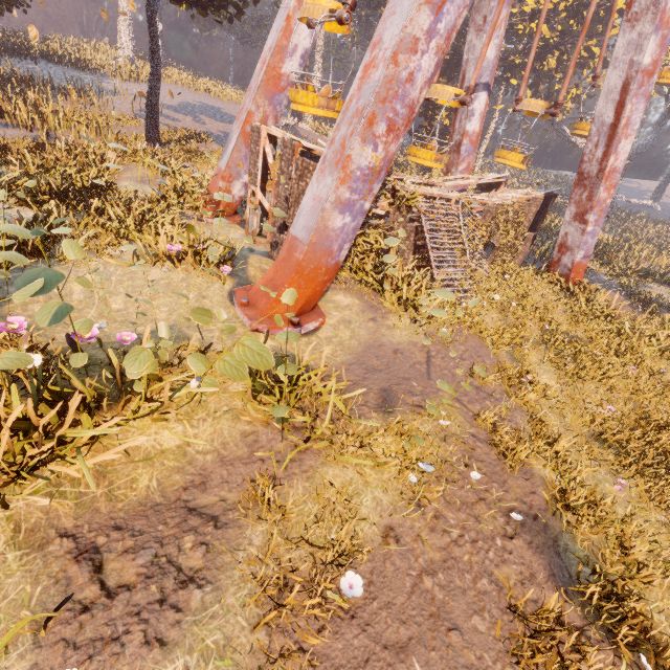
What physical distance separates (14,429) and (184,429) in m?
2.14

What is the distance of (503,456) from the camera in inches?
262

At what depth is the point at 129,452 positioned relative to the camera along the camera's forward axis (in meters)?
5.13

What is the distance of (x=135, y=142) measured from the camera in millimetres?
20250

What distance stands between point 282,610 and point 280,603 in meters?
0.07

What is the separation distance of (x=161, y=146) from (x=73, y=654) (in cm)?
2348

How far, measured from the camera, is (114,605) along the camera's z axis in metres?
3.44

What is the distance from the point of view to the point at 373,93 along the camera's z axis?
24.0 ft

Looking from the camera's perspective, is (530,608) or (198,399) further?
(198,399)

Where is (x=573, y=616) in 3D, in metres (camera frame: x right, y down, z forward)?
(3.17, 3.74, 4.45)

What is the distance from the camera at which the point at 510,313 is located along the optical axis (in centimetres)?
1284

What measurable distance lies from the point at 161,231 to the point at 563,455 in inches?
451

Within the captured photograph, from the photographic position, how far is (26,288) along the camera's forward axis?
345cm

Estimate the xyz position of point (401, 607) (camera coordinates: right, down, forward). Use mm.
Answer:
(827, 3393, 4168)

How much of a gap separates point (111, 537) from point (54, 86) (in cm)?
3414

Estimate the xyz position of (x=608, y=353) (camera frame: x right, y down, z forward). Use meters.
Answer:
(9.35, 0.63, 11.45)

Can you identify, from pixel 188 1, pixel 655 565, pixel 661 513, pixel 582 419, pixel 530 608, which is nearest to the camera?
pixel 530 608

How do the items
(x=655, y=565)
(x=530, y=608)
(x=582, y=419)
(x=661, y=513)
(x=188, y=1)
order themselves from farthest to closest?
(x=188, y=1) → (x=582, y=419) → (x=661, y=513) → (x=655, y=565) → (x=530, y=608)

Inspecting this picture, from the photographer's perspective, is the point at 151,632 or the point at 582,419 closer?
the point at 151,632

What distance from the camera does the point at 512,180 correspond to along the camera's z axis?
59.5 meters

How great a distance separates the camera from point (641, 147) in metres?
46.1

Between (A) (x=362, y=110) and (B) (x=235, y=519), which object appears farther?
(A) (x=362, y=110)

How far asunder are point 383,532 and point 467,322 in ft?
24.5
